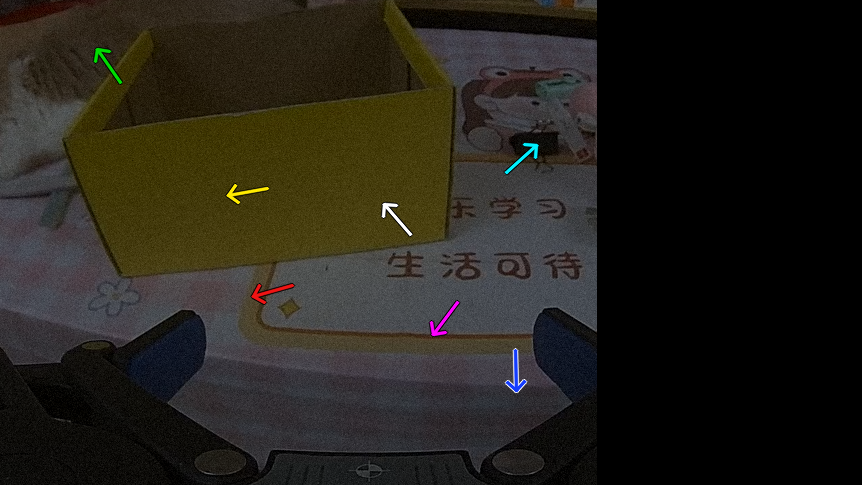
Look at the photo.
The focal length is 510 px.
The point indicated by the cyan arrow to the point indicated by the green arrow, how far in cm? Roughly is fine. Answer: about 48 centimeters
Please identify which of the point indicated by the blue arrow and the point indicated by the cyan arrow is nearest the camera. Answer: the point indicated by the blue arrow
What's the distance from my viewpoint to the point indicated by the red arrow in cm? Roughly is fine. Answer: about 33 centimeters
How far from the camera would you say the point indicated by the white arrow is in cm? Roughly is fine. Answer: about 32 centimeters
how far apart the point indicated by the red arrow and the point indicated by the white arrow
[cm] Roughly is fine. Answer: about 10 centimeters
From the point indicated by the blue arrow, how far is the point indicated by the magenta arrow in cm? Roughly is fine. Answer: about 6 centimeters
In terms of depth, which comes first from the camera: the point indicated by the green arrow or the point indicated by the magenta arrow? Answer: the point indicated by the magenta arrow
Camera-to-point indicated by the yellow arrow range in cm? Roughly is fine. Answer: about 31 centimeters
